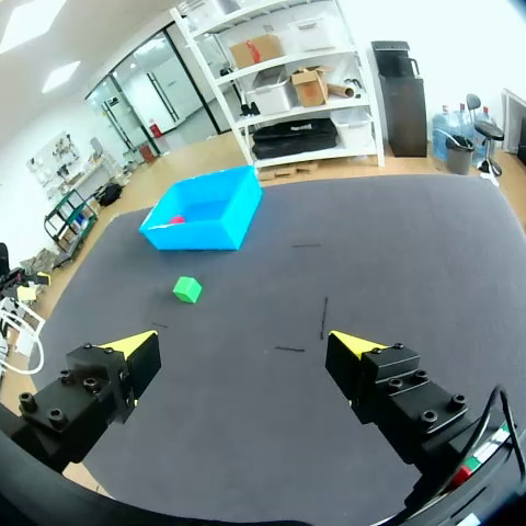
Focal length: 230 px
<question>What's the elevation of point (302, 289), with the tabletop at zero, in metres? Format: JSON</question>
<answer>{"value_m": 0.000}</answer>
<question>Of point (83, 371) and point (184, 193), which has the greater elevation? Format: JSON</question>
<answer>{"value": "point (83, 371)"}</answer>
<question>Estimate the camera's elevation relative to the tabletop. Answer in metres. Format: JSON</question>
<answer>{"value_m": 0.267}</answer>
